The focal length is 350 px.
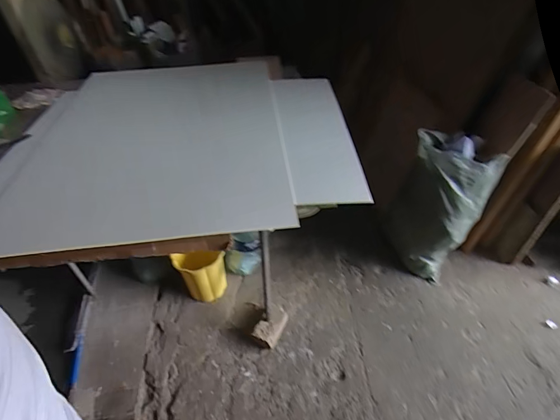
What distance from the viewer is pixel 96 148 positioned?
120.8 centimetres

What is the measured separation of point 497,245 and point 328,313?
0.855m

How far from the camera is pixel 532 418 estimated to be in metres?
1.163

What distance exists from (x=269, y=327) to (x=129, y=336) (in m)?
0.579

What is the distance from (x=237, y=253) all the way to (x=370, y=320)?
63.3cm

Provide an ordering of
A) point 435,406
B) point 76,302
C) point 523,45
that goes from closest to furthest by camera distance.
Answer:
1. point 435,406
2. point 523,45
3. point 76,302

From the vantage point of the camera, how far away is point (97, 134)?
1218 millimetres

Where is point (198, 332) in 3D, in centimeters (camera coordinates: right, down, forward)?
(-33.3, 50.2, 143.7)

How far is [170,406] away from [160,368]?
149 millimetres

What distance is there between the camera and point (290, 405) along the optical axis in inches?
48.62

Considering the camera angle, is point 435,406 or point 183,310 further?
point 183,310

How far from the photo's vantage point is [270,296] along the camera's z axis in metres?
1.476

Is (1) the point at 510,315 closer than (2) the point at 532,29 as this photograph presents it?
No

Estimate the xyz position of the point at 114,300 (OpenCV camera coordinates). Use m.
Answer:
(-0.730, 0.399, 1.551)

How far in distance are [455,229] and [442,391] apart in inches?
23.11

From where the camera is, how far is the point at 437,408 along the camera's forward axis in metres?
1.193

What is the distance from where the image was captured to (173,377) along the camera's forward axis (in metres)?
1.314

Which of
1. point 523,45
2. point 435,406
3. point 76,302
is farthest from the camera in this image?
point 76,302

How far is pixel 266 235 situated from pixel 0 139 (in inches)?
37.27

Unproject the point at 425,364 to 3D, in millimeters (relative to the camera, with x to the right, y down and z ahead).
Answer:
(544, 577, 1312)

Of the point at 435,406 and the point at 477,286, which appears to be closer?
the point at 435,406

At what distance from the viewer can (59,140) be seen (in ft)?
3.769

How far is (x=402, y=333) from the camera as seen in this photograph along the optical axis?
4.632 ft
